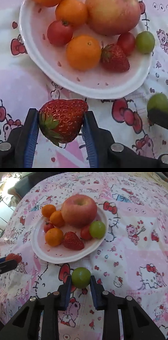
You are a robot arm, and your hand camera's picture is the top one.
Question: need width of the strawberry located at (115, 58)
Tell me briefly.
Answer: That'd be about 3.4 cm.

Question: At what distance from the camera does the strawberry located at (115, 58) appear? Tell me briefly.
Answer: About 20.5 cm.

